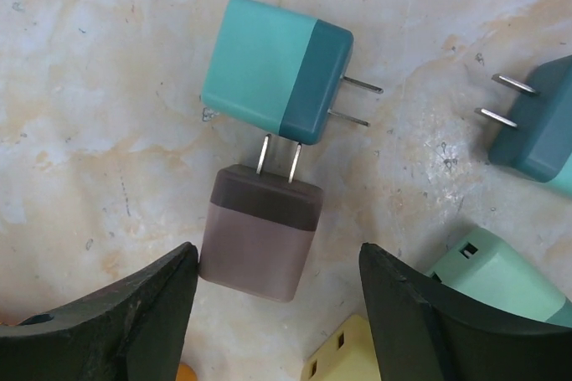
What translation, in millimetres, carries the fingertip point onto the yellow plug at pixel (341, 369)? Express it along the camera axes: x right, y down, z forward. 23, 45, -9
